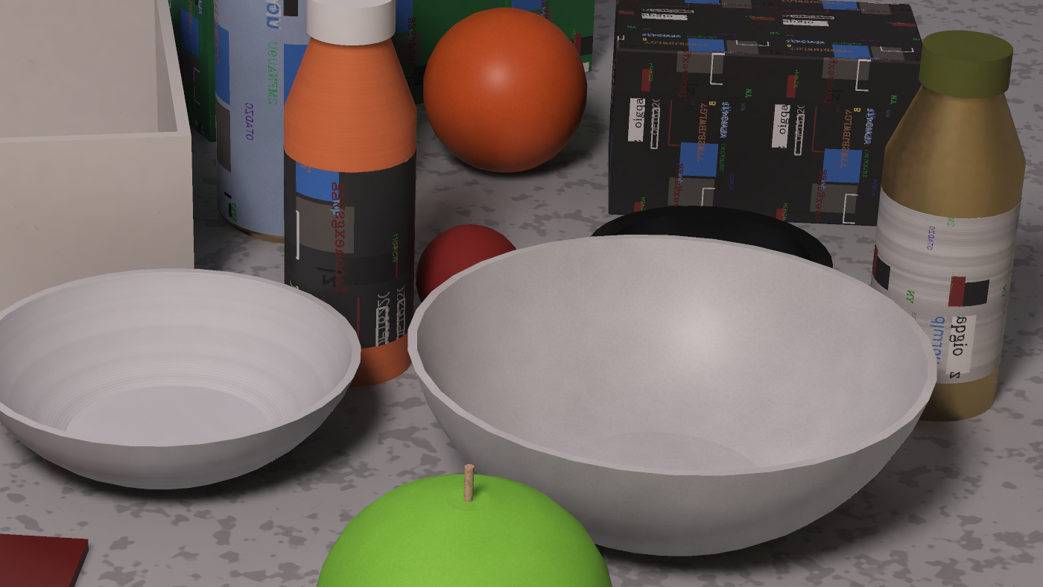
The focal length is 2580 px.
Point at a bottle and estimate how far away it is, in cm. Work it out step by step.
Location: (353, 179)
Opposite edges: (284, 193), (415, 193)
Size in pixels = 415 - 284 = 131 px
Physical size ~ 4.5 cm
Depth = focal length * physical size / size in pixels = 2580 * 4.5 / 131 = 88.6 cm
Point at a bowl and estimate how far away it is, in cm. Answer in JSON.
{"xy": [170, 374], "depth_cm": 89.4}
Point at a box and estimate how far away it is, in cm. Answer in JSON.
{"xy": [758, 105], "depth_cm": 102.3}
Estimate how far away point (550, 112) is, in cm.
104.7
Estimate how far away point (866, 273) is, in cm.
100.5
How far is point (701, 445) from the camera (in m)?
0.87
